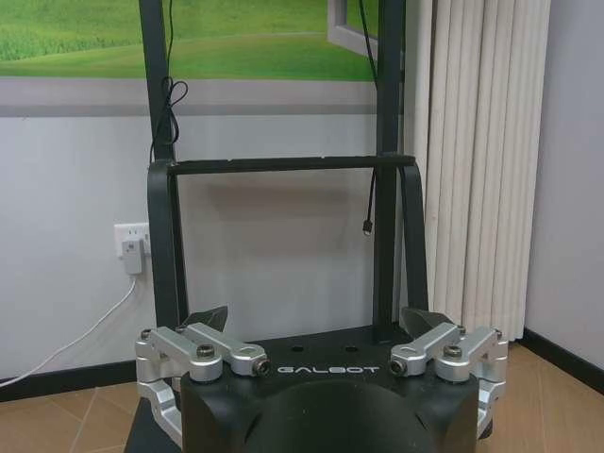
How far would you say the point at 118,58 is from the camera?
2.757 feet

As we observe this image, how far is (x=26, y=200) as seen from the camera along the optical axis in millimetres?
856

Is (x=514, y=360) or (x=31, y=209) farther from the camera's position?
(x=514, y=360)

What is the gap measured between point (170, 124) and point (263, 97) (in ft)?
0.876

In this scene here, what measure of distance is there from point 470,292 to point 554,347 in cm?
28.9

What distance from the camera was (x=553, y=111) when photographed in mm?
976

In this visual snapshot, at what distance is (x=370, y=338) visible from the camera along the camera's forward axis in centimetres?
102.3

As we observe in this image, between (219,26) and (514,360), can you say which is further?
(514,360)

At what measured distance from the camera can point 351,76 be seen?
97.9cm

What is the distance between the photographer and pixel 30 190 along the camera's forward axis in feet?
2.799

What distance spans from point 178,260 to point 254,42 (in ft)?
1.833

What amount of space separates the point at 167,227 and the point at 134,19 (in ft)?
1.668

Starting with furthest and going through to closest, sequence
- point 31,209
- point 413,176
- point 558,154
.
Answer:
1. point 558,154
2. point 31,209
3. point 413,176

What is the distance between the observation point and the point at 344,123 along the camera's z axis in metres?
1.004

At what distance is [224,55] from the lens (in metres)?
0.892

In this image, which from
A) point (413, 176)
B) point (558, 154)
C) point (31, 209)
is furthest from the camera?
point (558, 154)

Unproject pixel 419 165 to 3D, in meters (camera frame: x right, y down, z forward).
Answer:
(0.313, -0.163, 0.941)

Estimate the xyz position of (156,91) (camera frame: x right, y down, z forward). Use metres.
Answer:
(-0.290, -0.286, 0.759)

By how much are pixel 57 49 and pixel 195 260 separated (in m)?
0.572

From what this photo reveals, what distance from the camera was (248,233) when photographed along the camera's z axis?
100.3 cm

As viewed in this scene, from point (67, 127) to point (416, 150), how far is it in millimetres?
837

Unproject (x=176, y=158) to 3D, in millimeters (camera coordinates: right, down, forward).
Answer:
(-299, -178, 920)

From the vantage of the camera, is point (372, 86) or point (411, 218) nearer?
point (411, 218)
